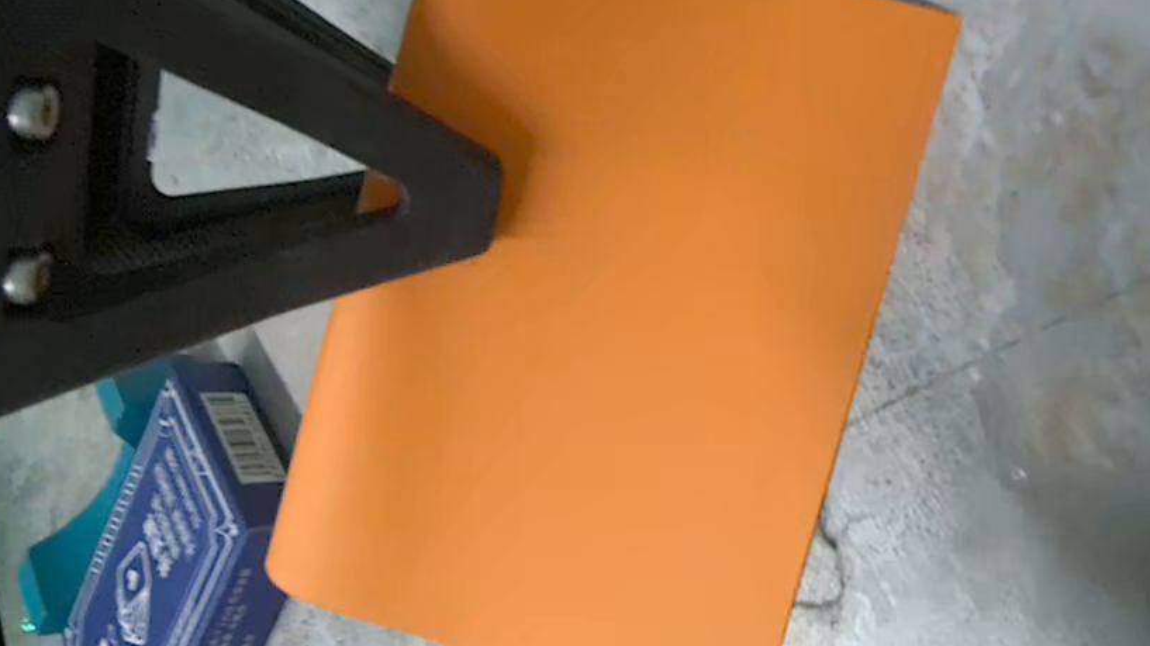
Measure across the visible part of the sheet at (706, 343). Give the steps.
Real span ~ 7.2 cm
Edges: (444, 267), (857, 387)
Span in pixels = sqrt((857 - 444)**2 + (387 - 267)**2) = 430 px
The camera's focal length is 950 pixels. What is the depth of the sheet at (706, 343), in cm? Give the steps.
Depth = focal length * real span / span in pixels = 950 * 7.2 / 430 = 15.9 cm
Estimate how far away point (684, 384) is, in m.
0.15
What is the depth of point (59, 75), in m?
0.13
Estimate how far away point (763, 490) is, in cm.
14.4
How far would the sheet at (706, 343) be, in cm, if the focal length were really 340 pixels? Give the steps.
Depth = focal length * real span / span in pixels = 340 * 7.2 / 430 = 5.7 cm
